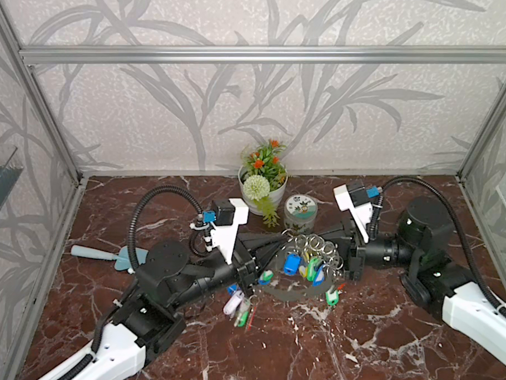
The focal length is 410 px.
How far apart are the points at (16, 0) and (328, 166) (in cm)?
90.2
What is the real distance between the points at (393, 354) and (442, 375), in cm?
10.4
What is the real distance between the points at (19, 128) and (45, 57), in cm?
19.0
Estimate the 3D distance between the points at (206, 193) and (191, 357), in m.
0.49
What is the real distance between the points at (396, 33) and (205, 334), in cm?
82.5
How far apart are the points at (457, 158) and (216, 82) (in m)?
0.77
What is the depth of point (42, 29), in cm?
94.0
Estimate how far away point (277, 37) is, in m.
0.97
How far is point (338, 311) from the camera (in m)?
0.95
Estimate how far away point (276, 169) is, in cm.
106.1
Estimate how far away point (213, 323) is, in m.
0.94
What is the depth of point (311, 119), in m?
1.14
